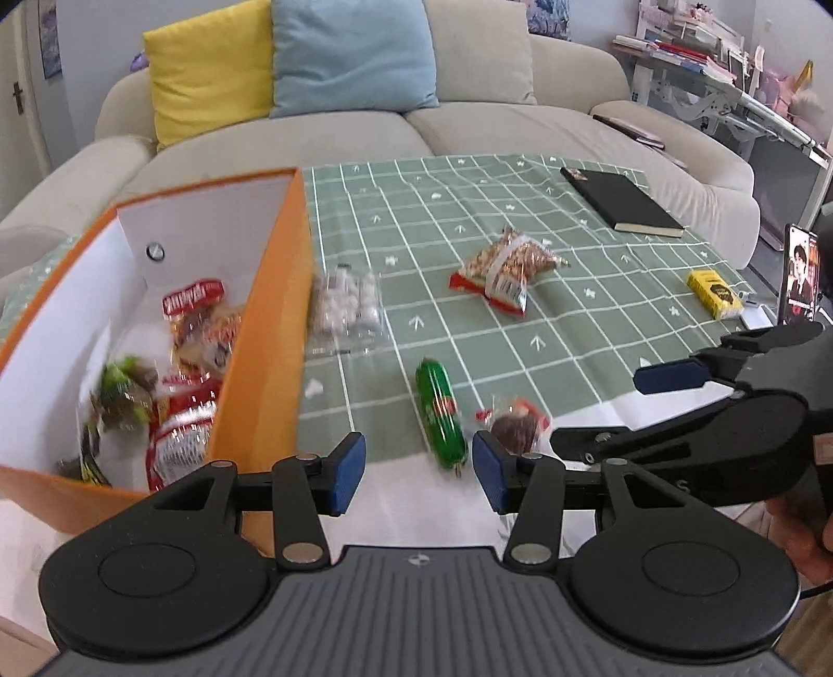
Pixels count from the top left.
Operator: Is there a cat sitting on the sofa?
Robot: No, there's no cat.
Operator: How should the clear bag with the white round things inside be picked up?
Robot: Pinch it gently so the thin plastic doesn't tear and the contents aren't crushed.
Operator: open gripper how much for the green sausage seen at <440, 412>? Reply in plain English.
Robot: In reality, the green sausage seen at <440, 412> is 24 millimeters wide.
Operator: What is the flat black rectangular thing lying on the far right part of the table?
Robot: It looks like a closed notebook or book with a black cover.
